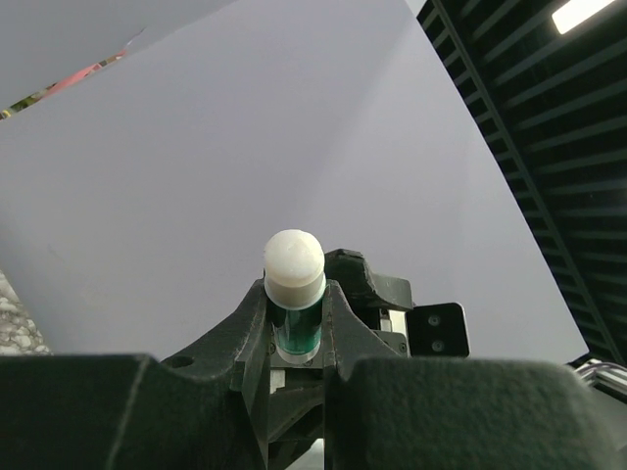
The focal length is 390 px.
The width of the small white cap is 0.7 inches.
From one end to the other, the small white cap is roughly 1.0 inches.
